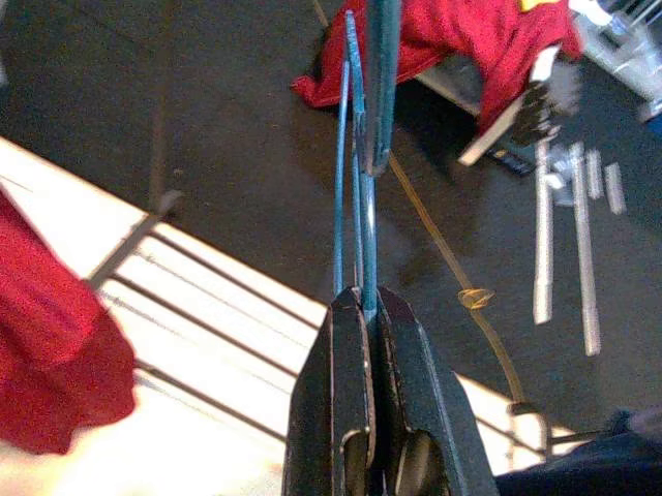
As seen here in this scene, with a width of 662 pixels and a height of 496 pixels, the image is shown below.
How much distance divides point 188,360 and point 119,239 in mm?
292

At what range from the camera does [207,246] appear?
0.950m

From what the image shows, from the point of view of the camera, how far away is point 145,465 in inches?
28.05

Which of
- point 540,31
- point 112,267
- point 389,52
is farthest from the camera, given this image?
point 540,31

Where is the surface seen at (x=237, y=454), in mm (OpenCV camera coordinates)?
(-173, 391, 776)

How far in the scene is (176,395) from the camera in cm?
77.6

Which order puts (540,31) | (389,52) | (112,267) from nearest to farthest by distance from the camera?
(389,52), (112,267), (540,31)

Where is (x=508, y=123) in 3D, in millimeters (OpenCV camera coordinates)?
(552, -372, 1304)

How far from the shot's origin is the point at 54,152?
90.5 cm

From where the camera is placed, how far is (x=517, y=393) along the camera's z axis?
3.659 ft

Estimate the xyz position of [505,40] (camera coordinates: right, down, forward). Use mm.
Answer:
(449, -520, 1078)

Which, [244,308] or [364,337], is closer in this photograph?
[364,337]

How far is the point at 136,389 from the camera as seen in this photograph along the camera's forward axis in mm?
745

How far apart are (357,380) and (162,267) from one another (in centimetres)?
88.1

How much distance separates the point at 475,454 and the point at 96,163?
104.4 cm

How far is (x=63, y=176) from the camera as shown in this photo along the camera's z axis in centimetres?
88.8

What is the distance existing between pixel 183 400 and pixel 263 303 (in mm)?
254

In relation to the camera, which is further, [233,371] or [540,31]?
[540,31]

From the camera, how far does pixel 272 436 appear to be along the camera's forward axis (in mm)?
809

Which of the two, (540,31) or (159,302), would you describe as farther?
(540,31)

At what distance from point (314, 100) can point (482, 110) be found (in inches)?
19.72

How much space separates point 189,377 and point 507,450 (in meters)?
0.776

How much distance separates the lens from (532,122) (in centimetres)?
104.5
